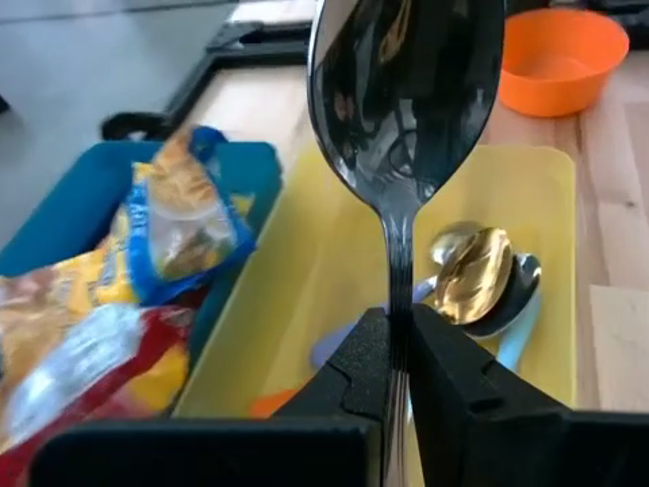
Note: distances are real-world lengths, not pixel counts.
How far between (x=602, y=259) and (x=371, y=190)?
263 millimetres

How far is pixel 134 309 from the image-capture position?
21.2 cm

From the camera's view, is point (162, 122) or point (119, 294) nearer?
point (119, 294)

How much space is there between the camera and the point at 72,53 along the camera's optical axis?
9.342 feet

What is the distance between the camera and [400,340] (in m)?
0.093

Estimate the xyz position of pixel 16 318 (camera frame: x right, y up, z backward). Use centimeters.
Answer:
(-19.2, -4.7, -28.4)

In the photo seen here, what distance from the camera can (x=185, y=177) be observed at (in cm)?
28.0

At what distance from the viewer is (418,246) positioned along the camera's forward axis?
1.109 feet

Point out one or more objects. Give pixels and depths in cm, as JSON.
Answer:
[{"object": "silver spoon", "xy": [404, 94], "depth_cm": 10.7}]

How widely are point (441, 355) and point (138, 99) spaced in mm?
2548

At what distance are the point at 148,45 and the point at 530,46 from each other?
109.65 inches

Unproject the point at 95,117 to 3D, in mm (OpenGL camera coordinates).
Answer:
(-1159, 642, -2292)

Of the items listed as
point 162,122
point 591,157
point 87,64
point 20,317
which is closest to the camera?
point 20,317

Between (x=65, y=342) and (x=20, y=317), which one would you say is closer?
(x=65, y=342)

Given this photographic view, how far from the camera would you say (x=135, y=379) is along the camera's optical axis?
19.8 cm

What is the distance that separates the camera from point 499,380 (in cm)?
6.6

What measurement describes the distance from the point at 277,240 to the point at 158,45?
2808mm

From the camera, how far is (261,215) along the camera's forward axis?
0.322 meters
